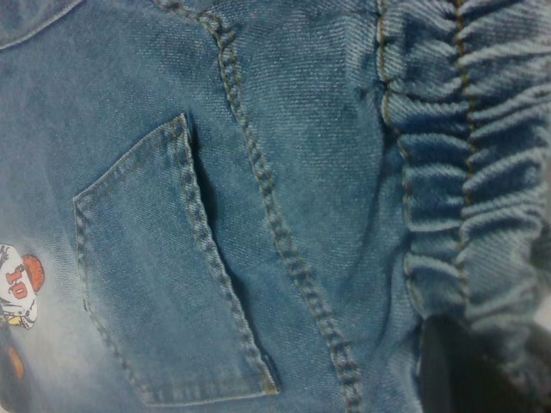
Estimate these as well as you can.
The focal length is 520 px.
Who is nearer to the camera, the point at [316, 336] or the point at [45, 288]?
point at [316, 336]
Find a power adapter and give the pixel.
not in view
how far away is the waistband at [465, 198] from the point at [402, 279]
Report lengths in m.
0.029
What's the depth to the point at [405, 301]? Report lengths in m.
0.139
